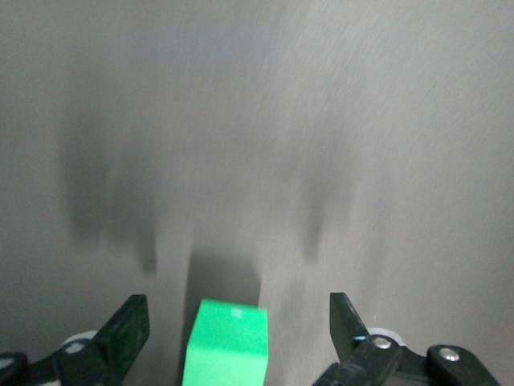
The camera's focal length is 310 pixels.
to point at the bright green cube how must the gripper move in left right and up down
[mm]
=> left 4, down 5
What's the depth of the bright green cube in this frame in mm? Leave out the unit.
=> 143
